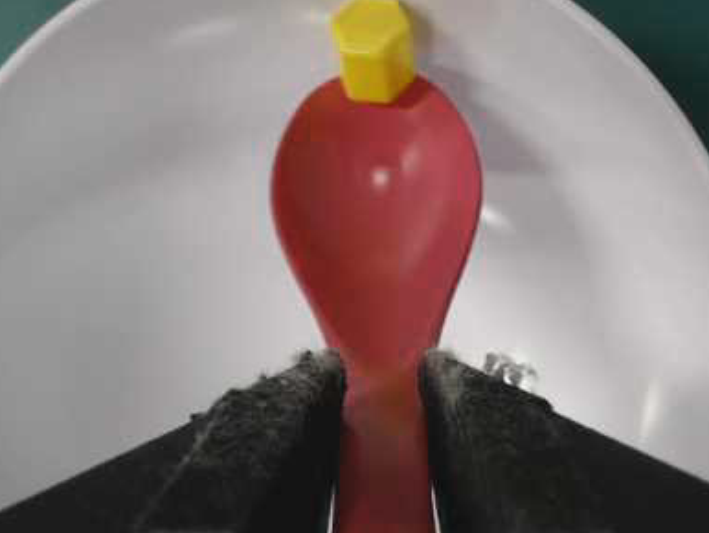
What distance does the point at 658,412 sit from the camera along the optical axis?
224 mm

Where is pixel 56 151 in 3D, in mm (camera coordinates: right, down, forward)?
(-57, -22, 232)

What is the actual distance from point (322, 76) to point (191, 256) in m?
0.048

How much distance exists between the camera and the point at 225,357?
0.259m

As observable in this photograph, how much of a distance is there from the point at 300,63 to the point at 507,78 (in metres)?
0.041

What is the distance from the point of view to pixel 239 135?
24.8 cm

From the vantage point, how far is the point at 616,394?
9.29 inches

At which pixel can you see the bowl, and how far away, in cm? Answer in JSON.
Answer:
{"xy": [87, 243], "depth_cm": 24.3}

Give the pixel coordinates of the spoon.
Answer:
(373,226)

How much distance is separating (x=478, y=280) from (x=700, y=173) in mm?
65

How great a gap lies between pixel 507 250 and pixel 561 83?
4.5 cm

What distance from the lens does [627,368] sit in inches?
9.19

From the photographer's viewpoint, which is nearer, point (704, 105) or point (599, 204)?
point (599, 204)

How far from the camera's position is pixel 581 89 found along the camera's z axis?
0.703 ft

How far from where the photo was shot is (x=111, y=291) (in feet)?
0.816

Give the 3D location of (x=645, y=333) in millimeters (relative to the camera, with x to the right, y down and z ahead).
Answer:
(56, 13, 228)

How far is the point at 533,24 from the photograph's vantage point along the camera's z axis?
0.209 m

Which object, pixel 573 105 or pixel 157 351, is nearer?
pixel 573 105

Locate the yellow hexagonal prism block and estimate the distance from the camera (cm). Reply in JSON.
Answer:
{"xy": [373, 46], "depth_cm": 20.0}

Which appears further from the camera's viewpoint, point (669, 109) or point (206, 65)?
point (206, 65)
